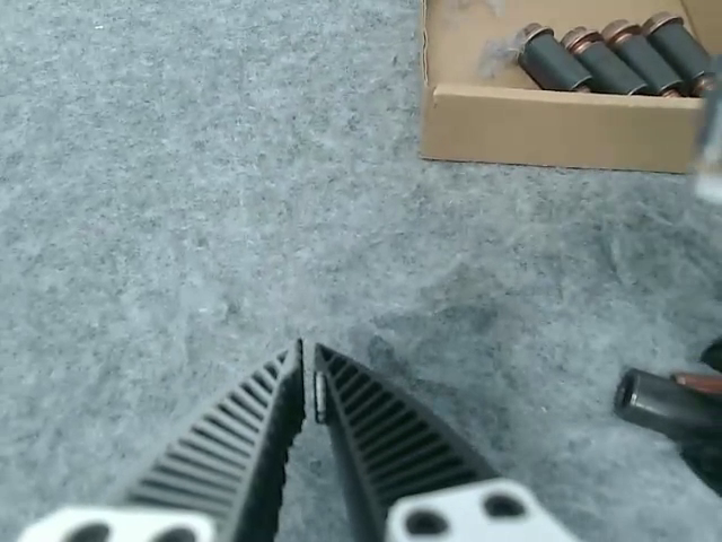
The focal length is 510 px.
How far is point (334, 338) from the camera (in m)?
0.186
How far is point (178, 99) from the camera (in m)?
0.242
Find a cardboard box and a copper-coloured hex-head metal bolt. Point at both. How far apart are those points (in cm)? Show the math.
Cardboard box: at (500, 119), depth ≈ 20.3 cm
Copper-coloured hex-head metal bolt: at (625, 40), depth ≈ 23.6 cm
Offset in the image plane ≈ 8.1 cm
Depth offset = 23.6 - 20.3 = 3.3 cm
Distance = √(offset in the image plane² + depth offset²) = √(8.1² + 3.3²) = 8.7 cm
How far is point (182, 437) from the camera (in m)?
0.095
